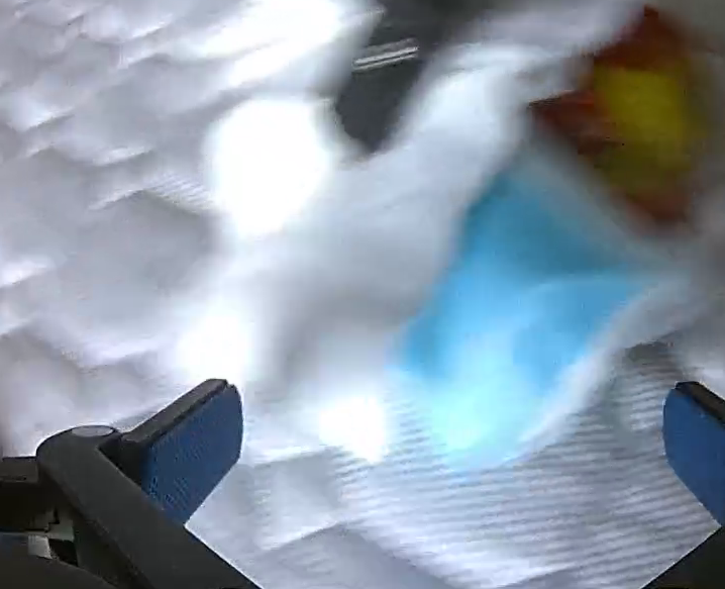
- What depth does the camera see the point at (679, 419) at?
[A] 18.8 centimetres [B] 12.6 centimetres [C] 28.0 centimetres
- B
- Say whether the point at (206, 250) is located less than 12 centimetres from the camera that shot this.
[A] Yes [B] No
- B
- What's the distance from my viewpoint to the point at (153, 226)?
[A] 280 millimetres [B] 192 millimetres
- A
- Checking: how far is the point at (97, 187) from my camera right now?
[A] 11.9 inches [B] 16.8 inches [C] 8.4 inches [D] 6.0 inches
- A
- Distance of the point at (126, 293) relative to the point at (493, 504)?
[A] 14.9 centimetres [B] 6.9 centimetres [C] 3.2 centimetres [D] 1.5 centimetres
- A
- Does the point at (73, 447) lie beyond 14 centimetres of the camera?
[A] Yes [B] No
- B
